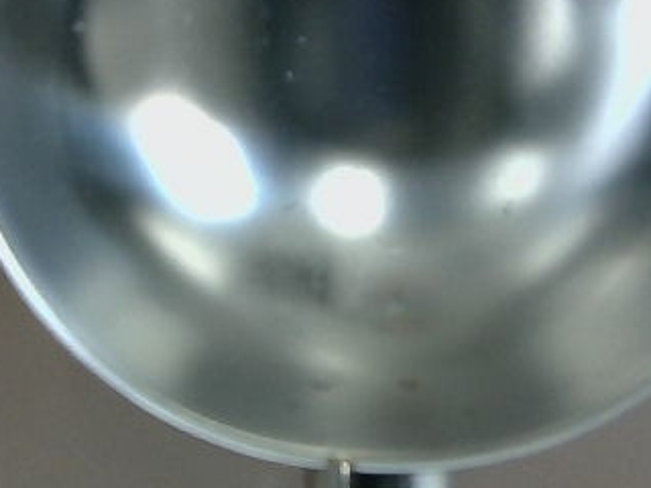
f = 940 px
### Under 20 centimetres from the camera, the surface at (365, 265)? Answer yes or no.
yes

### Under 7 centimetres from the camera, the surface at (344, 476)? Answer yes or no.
no

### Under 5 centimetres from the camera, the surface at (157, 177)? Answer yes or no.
no

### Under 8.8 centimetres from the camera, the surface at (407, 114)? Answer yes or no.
no

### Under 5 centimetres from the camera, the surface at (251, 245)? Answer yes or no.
no

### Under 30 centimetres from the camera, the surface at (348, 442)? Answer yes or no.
yes

